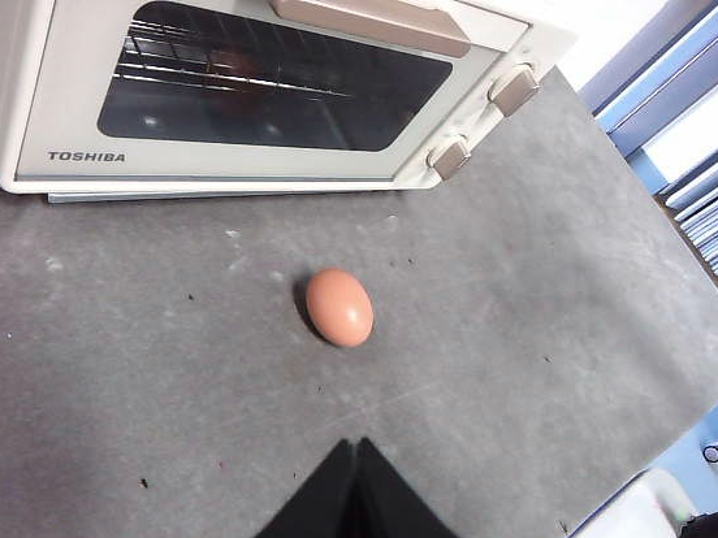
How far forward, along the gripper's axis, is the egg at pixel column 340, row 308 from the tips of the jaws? ~27.5 cm
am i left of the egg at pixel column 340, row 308 No
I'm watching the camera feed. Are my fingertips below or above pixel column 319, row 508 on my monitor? Above
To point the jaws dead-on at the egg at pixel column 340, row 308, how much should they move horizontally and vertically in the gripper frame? Left 1.2 cm; down 6.8 cm
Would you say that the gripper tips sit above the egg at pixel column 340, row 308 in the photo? No
